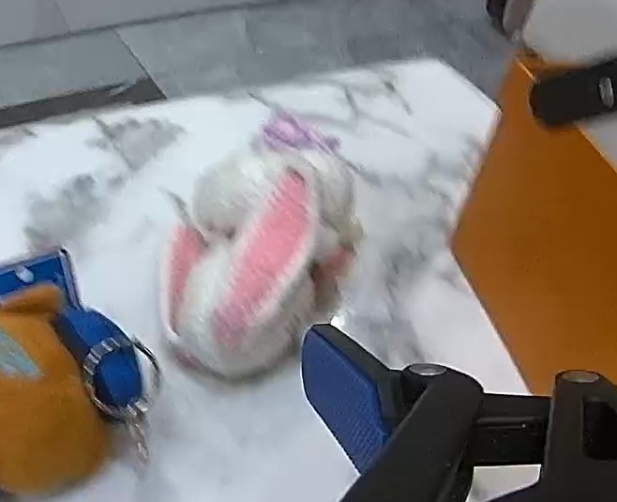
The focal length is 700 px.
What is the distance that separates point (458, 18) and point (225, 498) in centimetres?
150.3

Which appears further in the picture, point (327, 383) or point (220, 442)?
point (220, 442)

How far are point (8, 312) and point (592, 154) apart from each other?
239 mm

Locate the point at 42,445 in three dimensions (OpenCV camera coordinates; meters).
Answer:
(-0.088, 0.069, 0.222)

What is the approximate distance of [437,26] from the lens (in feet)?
4.94

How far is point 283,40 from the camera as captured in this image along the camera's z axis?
1340 mm

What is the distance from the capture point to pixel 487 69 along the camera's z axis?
4.602ft

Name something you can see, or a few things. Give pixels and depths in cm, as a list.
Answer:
- bunny plush (259, 277): 27.3 cm
- brown bear plush (38, 389): 22.2 cm
- orange box (592, 286): 28.1 cm

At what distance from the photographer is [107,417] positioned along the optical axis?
0.24 m

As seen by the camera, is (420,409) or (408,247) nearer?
(420,409)

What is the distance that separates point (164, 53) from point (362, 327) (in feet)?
3.36

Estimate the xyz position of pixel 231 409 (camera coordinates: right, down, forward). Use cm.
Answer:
(-3.1, 6.8, 29.2)

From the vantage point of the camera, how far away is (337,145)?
0.44 metres

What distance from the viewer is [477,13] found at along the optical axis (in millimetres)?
1604

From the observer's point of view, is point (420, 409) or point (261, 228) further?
point (261, 228)

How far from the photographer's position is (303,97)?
46.8cm

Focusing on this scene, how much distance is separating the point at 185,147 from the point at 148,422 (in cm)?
18.6

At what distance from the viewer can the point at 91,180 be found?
37.5 cm
